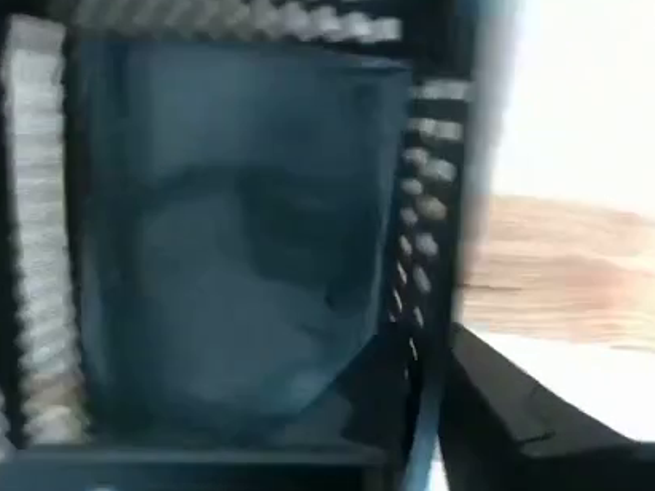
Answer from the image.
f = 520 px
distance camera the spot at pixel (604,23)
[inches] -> Roughly 5.0 in.
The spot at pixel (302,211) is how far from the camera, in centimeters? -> Roughly 13.9 cm.
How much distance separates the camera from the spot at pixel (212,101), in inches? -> Roughly 5.3 in.
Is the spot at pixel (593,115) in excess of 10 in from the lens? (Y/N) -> N.
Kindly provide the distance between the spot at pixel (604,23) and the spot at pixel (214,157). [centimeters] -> Roughly 10.7 cm.
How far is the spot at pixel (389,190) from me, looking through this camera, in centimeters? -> Roughly 13.4 cm.
